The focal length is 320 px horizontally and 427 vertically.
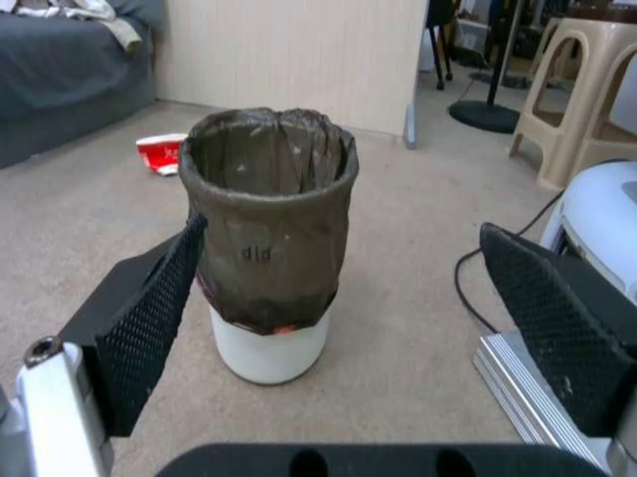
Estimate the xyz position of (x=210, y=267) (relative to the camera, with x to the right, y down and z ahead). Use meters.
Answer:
(-0.142, 0.025, 0.417)

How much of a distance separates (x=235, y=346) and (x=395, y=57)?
1.249 metres

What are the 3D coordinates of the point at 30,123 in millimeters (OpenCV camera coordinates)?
(-894, -272, 981)

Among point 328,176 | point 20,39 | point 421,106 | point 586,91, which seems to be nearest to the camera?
point 328,176

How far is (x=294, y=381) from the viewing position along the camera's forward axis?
503 millimetres

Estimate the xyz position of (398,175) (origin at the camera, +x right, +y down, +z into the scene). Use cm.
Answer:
(28.0, -17.7, 116.9)

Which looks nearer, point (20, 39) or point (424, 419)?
point (424, 419)

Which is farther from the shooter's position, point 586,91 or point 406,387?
point 586,91

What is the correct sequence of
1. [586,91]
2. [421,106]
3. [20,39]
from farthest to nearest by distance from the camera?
1. [421,106]
2. [586,91]
3. [20,39]

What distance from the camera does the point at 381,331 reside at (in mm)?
602

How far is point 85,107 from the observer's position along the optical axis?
1.154 meters

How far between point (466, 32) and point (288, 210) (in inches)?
154.05

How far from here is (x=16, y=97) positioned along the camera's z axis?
0.920 metres

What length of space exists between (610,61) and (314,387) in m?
1.242

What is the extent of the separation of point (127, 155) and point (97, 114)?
0.259 metres

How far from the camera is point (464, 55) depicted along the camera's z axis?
3431 millimetres

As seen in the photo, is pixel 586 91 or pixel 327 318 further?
pixel 586 91

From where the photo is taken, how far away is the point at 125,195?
89.4 centimetres

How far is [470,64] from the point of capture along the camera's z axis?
11.168 ft

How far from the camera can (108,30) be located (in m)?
1.200

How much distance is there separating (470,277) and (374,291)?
0.242m

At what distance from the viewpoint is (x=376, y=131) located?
4.953ft

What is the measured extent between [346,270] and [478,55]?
3.395m
